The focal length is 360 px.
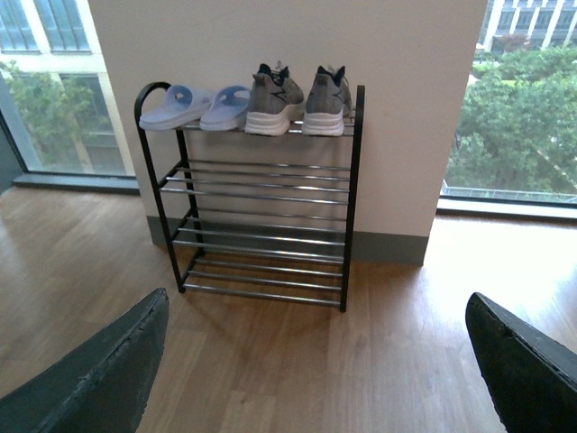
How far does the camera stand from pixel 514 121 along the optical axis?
1.235 metres

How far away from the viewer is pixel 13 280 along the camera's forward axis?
1191 millimetres

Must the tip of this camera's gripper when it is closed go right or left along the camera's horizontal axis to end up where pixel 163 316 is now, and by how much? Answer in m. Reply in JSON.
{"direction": "left", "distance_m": 0.041}

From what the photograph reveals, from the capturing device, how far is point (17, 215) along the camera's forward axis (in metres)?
1.499

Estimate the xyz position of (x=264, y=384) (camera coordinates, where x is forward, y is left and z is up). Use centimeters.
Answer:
(86.0, 5.8, -39.5)

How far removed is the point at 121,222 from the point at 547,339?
1555mm

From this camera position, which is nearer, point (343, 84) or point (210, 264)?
point (343, 84)

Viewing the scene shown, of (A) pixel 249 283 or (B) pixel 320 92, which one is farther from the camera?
(A) pixel 249 283

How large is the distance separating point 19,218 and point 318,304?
1302mm

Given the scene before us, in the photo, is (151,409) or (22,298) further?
(22,298)

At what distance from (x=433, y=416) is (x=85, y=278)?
1110mm

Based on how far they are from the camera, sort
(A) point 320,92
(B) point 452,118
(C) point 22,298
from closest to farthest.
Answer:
(A) point 320,92 → (B) point 452,118 → (C) point 22,298

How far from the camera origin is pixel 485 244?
1267 millimetres

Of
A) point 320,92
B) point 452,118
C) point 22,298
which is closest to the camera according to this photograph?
point 320,92

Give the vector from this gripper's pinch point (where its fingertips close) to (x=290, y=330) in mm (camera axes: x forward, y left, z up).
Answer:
(888, 2, -280)

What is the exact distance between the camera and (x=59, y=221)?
4.799 feet

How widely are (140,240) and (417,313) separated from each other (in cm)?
101.1

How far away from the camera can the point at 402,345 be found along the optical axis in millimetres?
934

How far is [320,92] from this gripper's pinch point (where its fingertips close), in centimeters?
69.8

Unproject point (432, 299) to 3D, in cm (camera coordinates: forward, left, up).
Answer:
(106.7, -42.9, -23.4)

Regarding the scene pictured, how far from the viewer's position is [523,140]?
1264mm

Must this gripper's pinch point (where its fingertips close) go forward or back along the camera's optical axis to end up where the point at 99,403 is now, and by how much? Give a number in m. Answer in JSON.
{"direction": "back", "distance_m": 0.032}

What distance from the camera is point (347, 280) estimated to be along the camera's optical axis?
1.004m

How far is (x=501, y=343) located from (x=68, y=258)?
4.814ft

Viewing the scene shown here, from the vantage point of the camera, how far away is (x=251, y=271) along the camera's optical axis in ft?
3.810

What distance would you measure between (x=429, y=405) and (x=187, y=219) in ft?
2.833

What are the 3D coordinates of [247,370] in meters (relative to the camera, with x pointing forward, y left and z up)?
(0.893, 0.103, -0.373)
